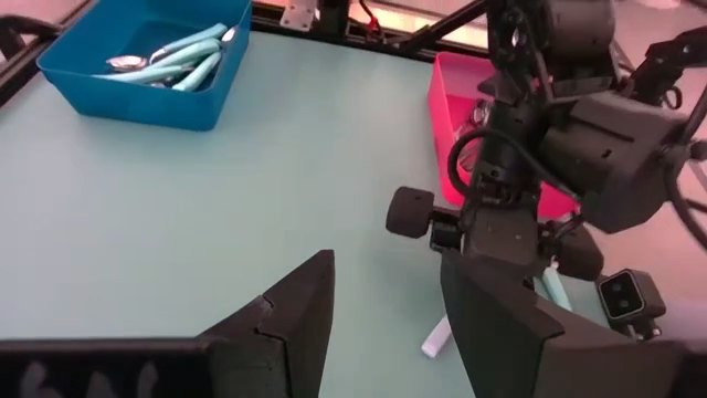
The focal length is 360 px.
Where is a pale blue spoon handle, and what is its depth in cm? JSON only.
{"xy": [207, 45], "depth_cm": 50.5}
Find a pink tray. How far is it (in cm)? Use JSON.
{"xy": [460, 71], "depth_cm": 55.8}
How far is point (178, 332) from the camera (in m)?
0.31
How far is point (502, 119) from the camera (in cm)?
25.8
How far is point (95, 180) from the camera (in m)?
0.38
